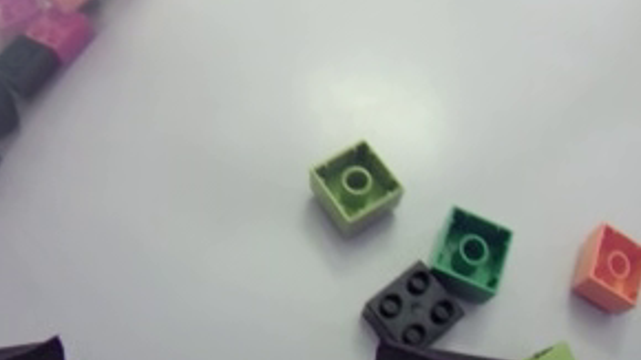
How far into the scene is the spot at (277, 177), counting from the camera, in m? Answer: The depth of the spot at (277, 177) is 0.251 meters.
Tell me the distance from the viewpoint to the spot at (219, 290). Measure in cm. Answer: The spot at (219, 290) sits 22.4 centimeters from the camera.
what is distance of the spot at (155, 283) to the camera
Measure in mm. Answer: In this image, the depth of the spot at (155, 283) is roughly 224 millimeters.
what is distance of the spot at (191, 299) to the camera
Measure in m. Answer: From the viewpoint of this photo, the spot at (191, 299) is 0.221 meters away.
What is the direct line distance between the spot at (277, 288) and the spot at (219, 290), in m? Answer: The spot at (277, 288) and the spot at (219, 290) are 0.027 meters apart.
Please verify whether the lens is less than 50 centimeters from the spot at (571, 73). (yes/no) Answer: Yes
